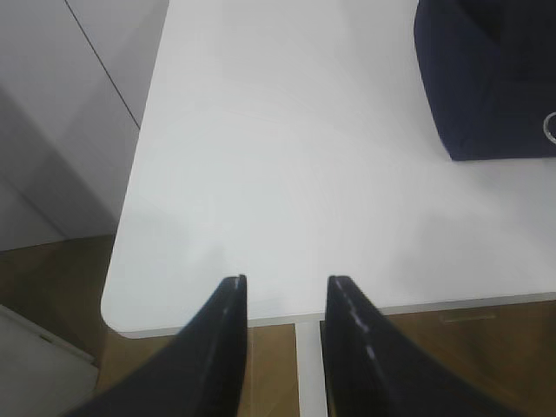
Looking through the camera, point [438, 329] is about 1.030 meters away.
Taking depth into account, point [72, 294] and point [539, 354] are 1.206 meters apart.
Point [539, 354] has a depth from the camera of 0.964 meters.
